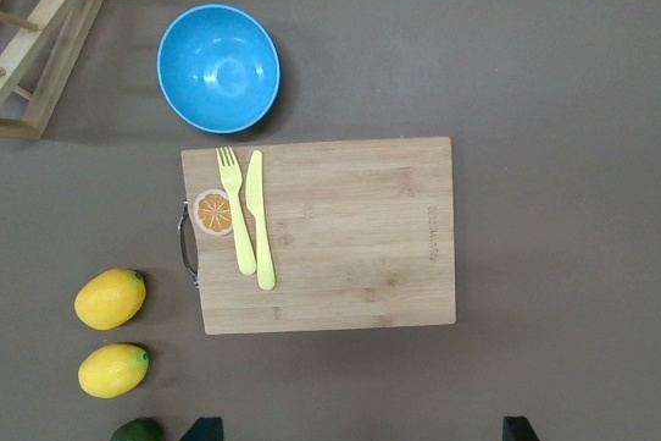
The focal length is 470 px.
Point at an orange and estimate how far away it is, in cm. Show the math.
Location: (212, 207)
Endpoints: (212, 189), (212, 233)
Size in pixels = 233 - 189 = 44 px
Actual size ≈ 5.5 cm
Distance from the camera = focal length * actual size / size in pixels = 470 * 5.5 / 44 = 58.8 cm
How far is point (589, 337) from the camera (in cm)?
63.2
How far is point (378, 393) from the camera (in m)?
0.646
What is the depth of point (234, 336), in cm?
62.8
